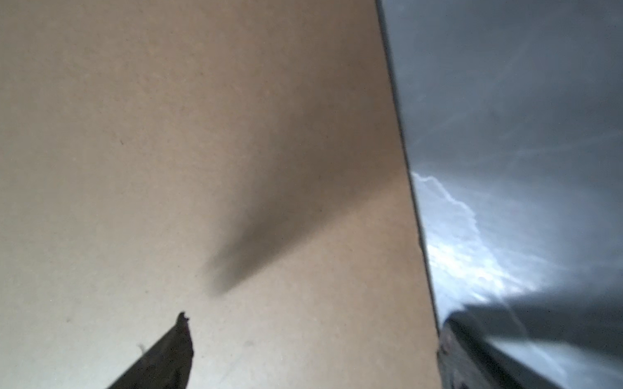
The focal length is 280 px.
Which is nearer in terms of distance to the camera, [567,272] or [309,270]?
[567,272]

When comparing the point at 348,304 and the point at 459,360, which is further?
the point at 348,304

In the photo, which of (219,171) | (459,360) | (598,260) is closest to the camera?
(598,260)

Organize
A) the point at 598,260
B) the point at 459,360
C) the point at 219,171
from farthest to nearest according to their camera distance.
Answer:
the point at 219,171
the point at 459,360
the point at 598,260

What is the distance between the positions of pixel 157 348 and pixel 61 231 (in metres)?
0.070

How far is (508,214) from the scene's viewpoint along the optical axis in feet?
0.233

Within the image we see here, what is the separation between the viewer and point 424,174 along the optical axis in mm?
85

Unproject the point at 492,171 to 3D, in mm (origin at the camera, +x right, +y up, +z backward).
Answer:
(46, 6, -70)

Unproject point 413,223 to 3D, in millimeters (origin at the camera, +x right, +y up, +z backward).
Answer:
(34, -9, -93)

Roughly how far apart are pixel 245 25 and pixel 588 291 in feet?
0.382

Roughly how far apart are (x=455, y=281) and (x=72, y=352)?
15.5 cm

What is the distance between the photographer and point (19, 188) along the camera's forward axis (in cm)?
10.9

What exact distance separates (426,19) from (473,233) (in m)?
0.056

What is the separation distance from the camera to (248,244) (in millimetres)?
107

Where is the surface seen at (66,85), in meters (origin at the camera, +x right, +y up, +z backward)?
(-0.090, 0.038, -0.099)

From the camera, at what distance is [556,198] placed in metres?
0.063

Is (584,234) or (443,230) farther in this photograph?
(443,230)

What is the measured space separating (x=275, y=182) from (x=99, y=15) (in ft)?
0.271

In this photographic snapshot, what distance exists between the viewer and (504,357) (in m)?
0.084

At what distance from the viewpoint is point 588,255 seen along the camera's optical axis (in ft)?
0.203

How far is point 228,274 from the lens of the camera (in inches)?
4.34

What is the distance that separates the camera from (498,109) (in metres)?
0.065

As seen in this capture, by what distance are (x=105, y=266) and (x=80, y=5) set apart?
9.1 cm
